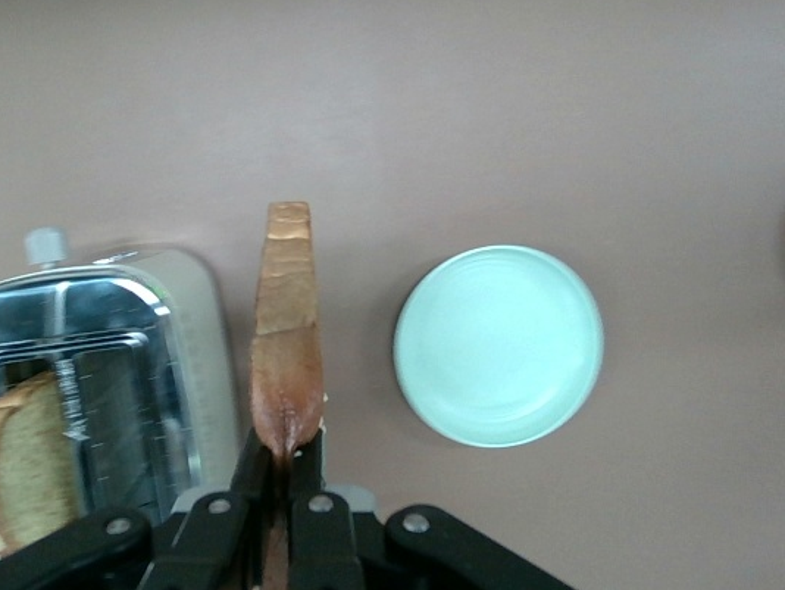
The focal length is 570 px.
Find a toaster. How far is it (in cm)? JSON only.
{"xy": [127, 325], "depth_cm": 38.1}
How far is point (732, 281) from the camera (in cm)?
57.2
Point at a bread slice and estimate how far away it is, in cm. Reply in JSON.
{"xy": [18, 458], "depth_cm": 36.3}
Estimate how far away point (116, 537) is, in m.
0.10
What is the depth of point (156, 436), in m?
0.39
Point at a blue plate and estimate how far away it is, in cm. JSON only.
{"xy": [499, 330], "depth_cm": 56.6}
